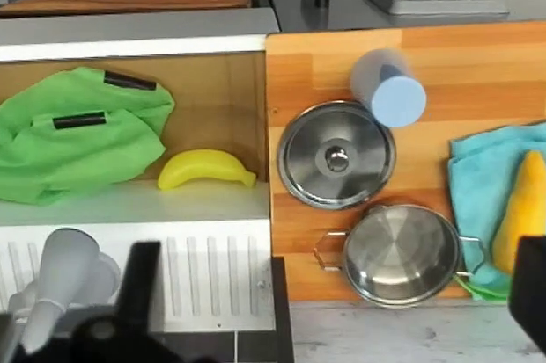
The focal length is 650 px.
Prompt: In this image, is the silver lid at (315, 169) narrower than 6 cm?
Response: No

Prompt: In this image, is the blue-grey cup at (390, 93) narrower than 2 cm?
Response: No

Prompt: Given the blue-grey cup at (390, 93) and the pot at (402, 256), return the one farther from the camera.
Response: The pot

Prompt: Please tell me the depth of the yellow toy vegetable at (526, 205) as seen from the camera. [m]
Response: 0.509 m

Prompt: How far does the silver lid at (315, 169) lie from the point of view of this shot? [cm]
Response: 55.2 cm

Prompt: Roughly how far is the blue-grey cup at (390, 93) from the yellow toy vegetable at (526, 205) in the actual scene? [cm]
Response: 15.6 cm

